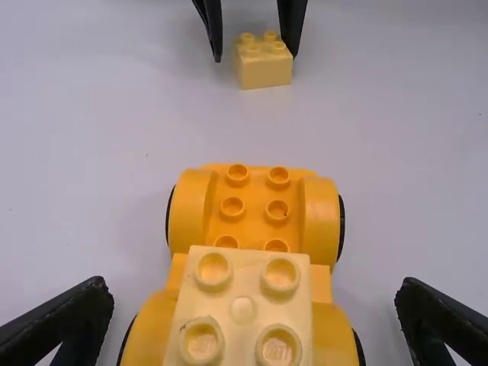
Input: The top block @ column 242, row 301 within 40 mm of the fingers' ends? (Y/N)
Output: Y
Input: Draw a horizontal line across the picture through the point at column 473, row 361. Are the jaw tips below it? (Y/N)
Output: N
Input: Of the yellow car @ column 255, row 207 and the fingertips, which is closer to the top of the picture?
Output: the yellow car @ column 255, row 207
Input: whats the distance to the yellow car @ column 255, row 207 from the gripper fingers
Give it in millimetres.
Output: 30 mm
